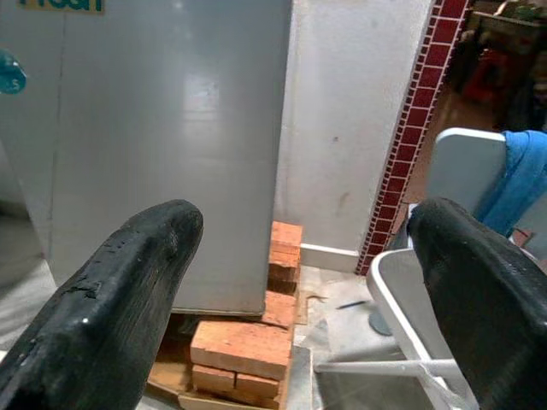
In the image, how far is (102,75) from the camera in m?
0.478

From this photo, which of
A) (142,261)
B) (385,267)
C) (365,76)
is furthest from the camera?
(365,76)

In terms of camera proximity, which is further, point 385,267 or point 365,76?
point 365,76

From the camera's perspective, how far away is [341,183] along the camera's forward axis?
101.4cm

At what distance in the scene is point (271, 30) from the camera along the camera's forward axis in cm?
43.9

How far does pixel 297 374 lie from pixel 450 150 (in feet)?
2.139

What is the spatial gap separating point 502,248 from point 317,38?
869 mm

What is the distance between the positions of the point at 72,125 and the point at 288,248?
61.3 cm

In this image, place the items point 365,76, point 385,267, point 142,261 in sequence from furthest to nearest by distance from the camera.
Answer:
point 365,76
point 385,267
point 142,261

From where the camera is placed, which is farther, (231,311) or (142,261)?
(231,311)

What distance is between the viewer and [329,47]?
83.8cm

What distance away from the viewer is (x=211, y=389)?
779 millimetres

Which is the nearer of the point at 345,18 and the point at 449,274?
the point at 449,274

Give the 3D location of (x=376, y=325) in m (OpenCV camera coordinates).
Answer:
(0.304, 0.353, 0.987)

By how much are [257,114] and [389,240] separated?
2.377 feet

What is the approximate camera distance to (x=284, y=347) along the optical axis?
73.7 cm

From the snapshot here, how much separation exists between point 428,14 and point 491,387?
2.917ft

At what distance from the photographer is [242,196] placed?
583mm

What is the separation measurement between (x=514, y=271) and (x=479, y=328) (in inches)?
0.58

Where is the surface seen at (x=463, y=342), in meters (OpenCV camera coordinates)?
(0.043, 0.031, 0.076)

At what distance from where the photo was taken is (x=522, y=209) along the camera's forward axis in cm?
64.0

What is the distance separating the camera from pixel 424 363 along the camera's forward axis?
1.570ft

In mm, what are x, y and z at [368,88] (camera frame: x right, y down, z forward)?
(248, -292, 870)
